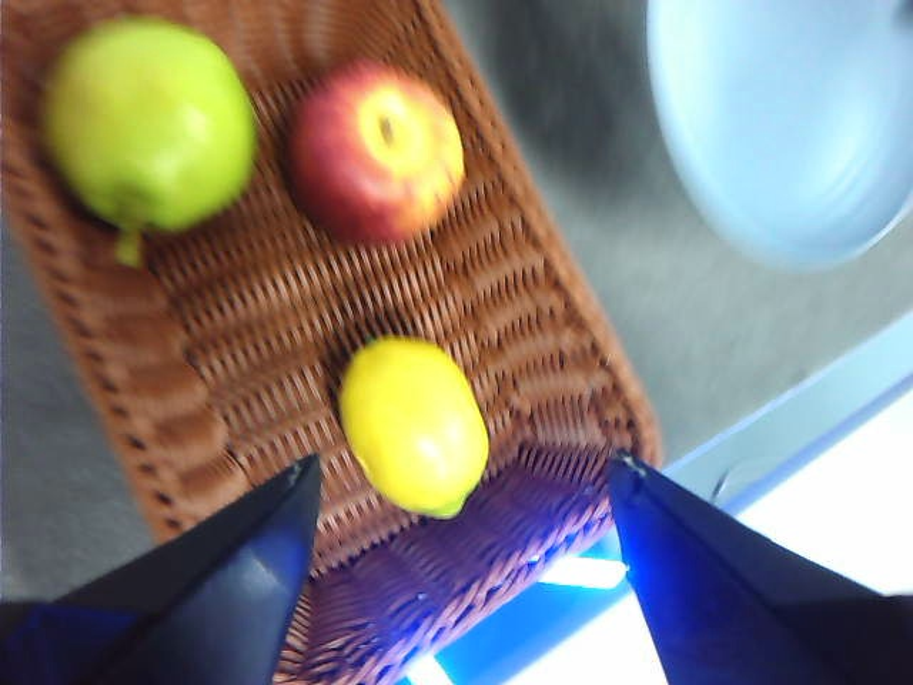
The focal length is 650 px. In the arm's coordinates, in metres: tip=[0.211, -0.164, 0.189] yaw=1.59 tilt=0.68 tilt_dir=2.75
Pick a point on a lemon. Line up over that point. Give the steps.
Lemon: at (414, 427)
Where the gripper would land: (349, 497)
Gap right in the picture ≈ 0.018 m
Gap up in the picture ≈ 0.026 m
Picture right, in the arm's axes = (cos(yaw), sin(yaw)) = (cos(1.59), sin(1.59)) = (-0.019, 1.000)
Picture up, in the arm's axes = (-sin(yaw), cos(yaw)) = (-1.000, -0.019)
Move = gap right × picture right + gap up × picture up = 0.018 × (-0.019, 1.000) + 0.026 × (-1.000, -0.019) = (-0.026, 0.018) m
Goal = tip + move = (0.211, -0.164) + (-0.026, 0.018) = (0.185, -0.146) m
Length of the move = √((-0.026)² + 0.018²) = 0.032 m
Lined up to begin with (within 0.02 m)? 0.032 ≥ 0.02, so no
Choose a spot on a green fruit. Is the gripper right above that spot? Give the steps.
Green fruit: at (150, 134)
Where the gripper would land: (349, 497)
Gap right in the picture ≈ -0.085 m
Gap up in the picture ≈ 0.123 m
Picture right, in the arm's axes = (cos(yaw), sin(yaw)) = (cos(1.59), sin(1.59)) = (-0.019, 1.000)
Picture up, in the arm's axes = (-sin(yaw), cos(yaw)) = (-1.000, -0.019)
Move = gap right × picture right + gap up × picture up = -0.085 × (-0.019, 1.000) + 0.123 × (-1.000, -0.019) = (-0.121, -0.087) m
Goal = tip + move = (0.211, -0.164) + (-0.121, -0.087) = (0.090, -0.251) m
Length of the move = √((-0.121)² + (-0.087)²) = 0.149 m
Lined up (within 0.02 m)? 0.149 ≥ 0.02, so no
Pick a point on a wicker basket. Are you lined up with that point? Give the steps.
Wicker basket: at (210, 353)
Where the gripper would land: (349, 497)
Gap right in the picture ≈ -0.064 m
Gap up in the picture ≈ 0.061 m
Picture right, in the arm's axes = (cos(yaw), sin(yaw)) = (cos(1.59), sin(1.59)) = (-0.019, 1.000)
Picture up, in the arm's axes = (-sin(yaw), cos(yaw)) = (-1.000, -0.019)
Move = gap right × picture right + gap up × picture up = -0.064 × (-0.019, 1.000) + 0.061 × (-1.000, -0.019) = (-0.060, -0.065) m
Goal = tip + move = (0.211, -0.164) + (-0.060, -0.065) = (0.151, -0.229) m
Length of the move = √((-0.060)² + (-0.065)²) = 0.088 m
Lined up (within 0.02 m)? 0.088 ≥ 0.02, so no
